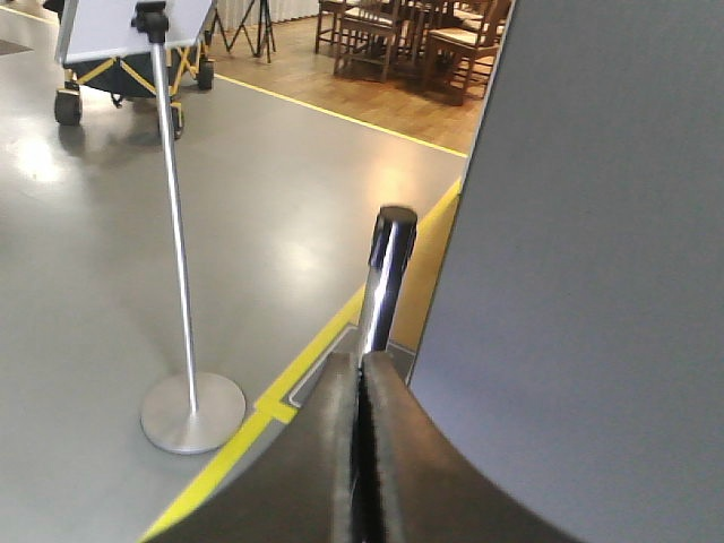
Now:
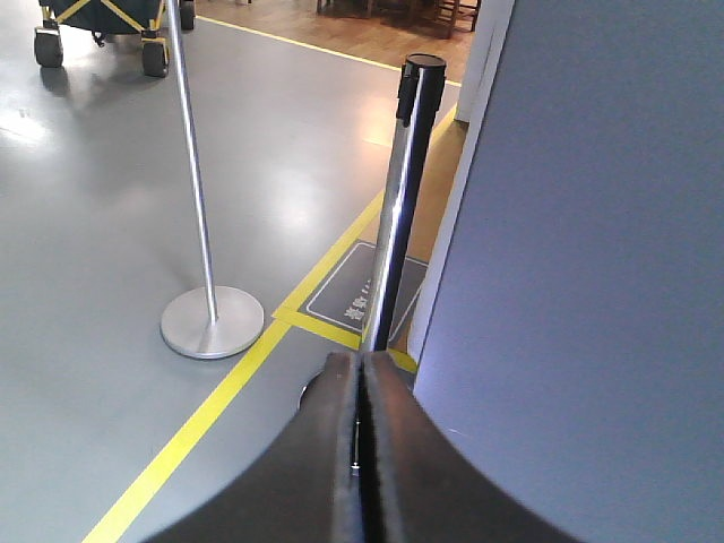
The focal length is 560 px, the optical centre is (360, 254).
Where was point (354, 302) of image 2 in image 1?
hidden
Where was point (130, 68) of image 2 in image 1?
[146, 128]
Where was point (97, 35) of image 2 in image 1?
[116, 97]
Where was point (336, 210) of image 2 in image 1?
[330, 290]
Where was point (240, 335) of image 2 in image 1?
[219, 427]
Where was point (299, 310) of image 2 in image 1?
[281, 400]
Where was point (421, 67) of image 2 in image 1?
[393, 221]
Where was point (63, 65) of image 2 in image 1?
[81, 123]
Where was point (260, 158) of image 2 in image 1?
[261, 230]
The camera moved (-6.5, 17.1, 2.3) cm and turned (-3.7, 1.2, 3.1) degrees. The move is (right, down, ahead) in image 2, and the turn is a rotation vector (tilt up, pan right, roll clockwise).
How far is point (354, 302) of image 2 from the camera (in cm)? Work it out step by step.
Match in image 1: hidden, so can't triangulate
Depth ~ 170.7 cm
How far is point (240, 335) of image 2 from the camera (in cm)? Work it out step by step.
Match in image 1: (219, 427)
Lens distortion: small
Corrected for the turn = (219, 427) rotated by (3.7, -1.2, -3.1) degrees = (218, 396)
Shift in y = 396 - 335 = 61 px
Pixels from centre = 396 - 254 = 142 px
Depth = (focal length * move down - pixels from centre * move ahead) / shift = (560 * 17.1 - 142 * 2.3) / 61 = (9576 - 326.6) / 61 = 9249.4 / 61 = 151.6 cm
